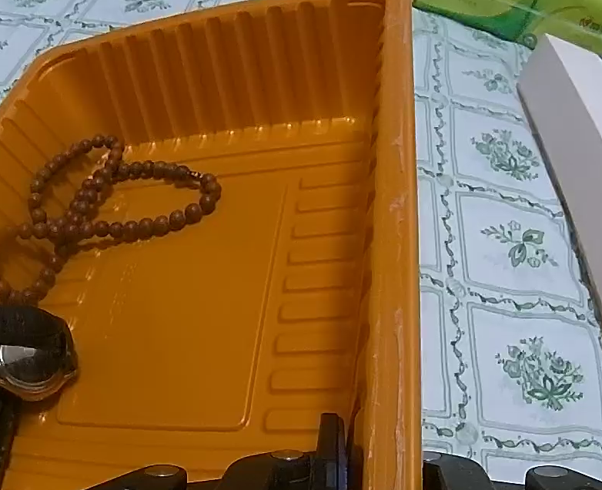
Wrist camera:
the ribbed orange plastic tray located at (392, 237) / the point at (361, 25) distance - 15.7 cm.
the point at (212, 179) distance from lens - 27.0 cm.
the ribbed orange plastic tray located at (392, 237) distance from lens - 13.5 cm.
